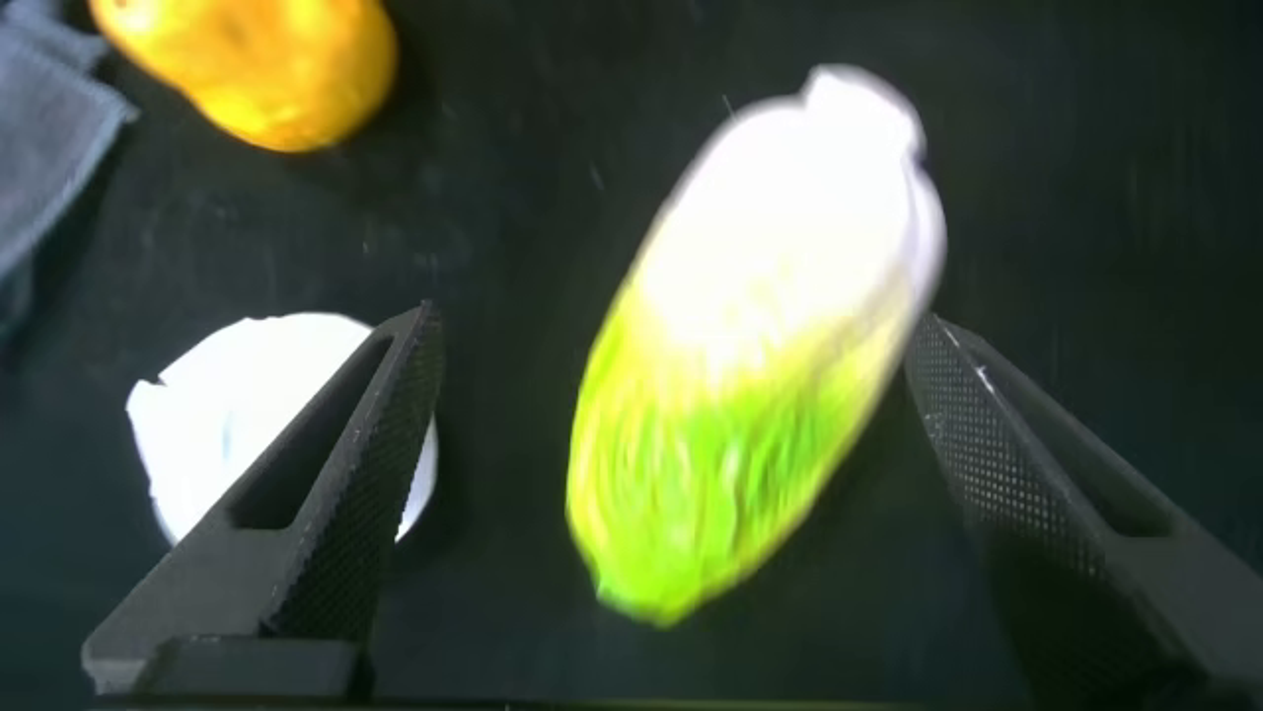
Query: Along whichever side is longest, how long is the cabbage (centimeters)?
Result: 17.3 centimetres
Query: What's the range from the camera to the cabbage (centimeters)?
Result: 17.7 centimetres
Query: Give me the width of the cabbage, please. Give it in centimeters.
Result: 8.6 centimetres
